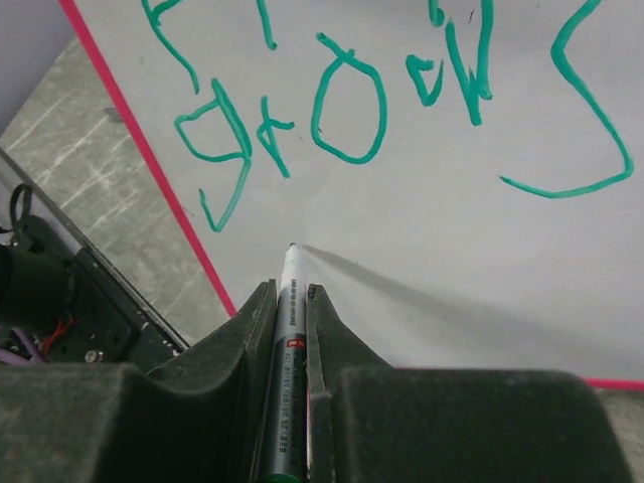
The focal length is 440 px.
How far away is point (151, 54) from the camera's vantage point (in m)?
0.163

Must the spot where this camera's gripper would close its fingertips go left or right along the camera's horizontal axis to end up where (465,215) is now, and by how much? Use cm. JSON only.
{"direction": "right", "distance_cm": 6.6}

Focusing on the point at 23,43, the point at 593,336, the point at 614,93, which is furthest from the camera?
the point at 23,43

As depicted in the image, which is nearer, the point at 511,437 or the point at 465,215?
the point at 511,437

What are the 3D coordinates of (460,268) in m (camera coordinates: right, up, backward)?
(0.059, -0.011, -0.188)

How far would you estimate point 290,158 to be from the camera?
0.577 feet

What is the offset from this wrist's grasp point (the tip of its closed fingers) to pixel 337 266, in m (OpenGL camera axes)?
(0.017, 0.006, -0.057)

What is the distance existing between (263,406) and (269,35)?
119 millimetres

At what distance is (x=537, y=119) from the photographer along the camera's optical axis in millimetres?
142

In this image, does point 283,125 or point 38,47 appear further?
point 38,47

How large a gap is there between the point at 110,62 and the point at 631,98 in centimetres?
18.3

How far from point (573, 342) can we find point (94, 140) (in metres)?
0.446

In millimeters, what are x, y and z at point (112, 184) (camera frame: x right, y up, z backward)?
(-200, 54, -408)

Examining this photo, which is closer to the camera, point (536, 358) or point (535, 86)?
point (535, 86)

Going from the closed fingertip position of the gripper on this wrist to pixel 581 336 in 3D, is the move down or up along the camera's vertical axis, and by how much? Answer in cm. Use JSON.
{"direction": "down", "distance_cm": 2.4}

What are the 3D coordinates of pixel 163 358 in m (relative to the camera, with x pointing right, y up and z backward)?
(-0.121, -0.089, -0.329)

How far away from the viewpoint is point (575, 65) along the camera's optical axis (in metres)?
0.129

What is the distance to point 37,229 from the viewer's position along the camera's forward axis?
0.416 m

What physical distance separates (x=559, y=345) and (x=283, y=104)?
0.531ft

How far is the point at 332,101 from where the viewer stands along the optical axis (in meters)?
0.156

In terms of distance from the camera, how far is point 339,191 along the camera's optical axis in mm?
180

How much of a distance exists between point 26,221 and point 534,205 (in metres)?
0.448

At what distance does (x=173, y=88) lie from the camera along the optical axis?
0.555 ft

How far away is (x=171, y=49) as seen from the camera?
159mm

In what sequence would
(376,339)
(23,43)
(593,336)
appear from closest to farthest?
1. (593,336)
2. (376,339)
3. (23,43)

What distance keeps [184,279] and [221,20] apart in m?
0.237

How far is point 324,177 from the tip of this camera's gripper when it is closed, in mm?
53
